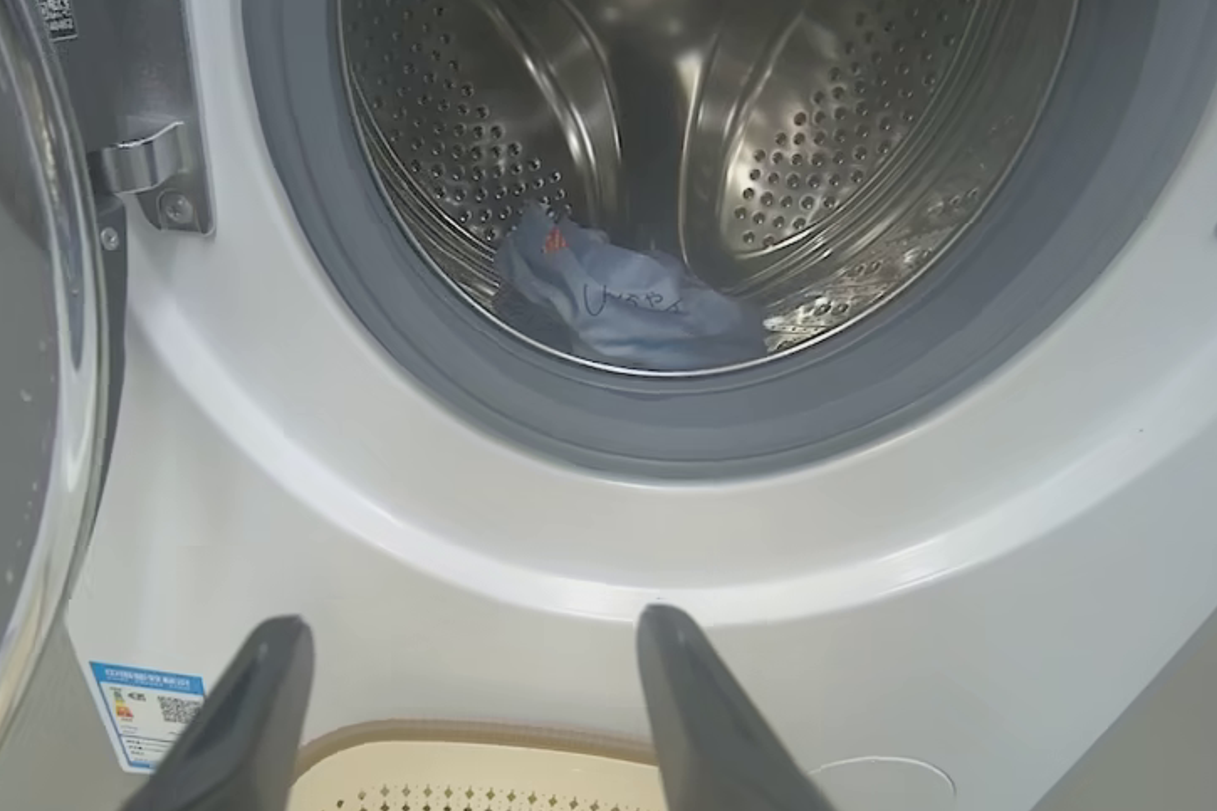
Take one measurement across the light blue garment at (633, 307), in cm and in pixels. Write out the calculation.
Actual size ≈ 14.9 cm
Endpoints: (498, 256), (757, 355)
Size in the image = √((757 - 498)² + (355 - 256)²) = 277 px
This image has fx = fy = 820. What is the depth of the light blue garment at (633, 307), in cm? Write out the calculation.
Depth = focal length × actual size / size in the image = 820 × 14.9 / 277 = 44.1 cm
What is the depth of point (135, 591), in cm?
41.1
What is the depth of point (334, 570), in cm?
39.2
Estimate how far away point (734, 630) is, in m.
0.405
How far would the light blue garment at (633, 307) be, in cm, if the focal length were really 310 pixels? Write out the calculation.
Depth = focal length × actual size / size in the image = 310 × 14.9 / 277 = 16.7 cm
